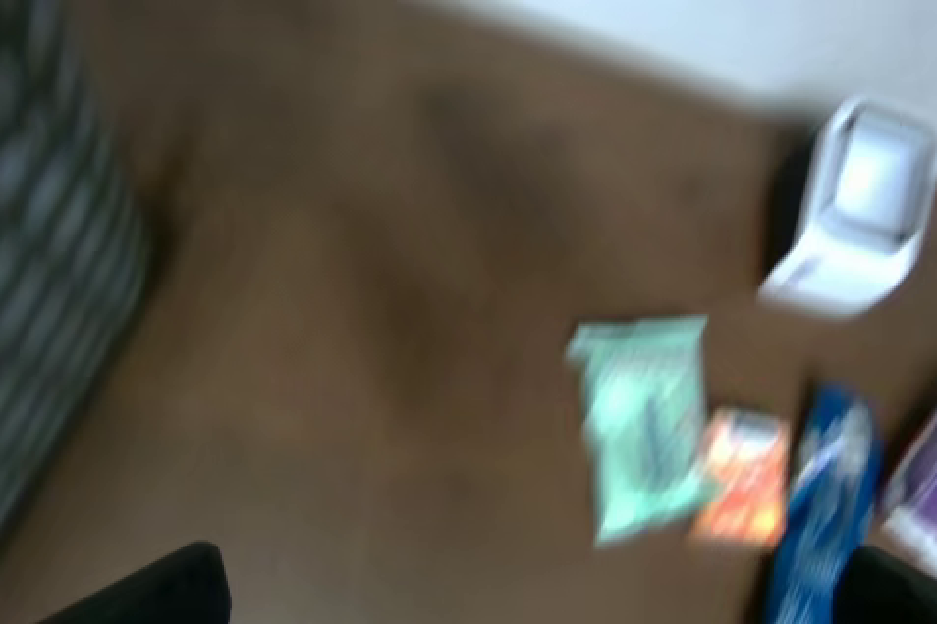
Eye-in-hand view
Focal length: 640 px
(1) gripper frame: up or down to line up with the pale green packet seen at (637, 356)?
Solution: down
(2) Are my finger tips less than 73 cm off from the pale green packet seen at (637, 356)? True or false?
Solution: true
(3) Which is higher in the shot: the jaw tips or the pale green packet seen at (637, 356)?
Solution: the pale green packet seen at (637, 356)
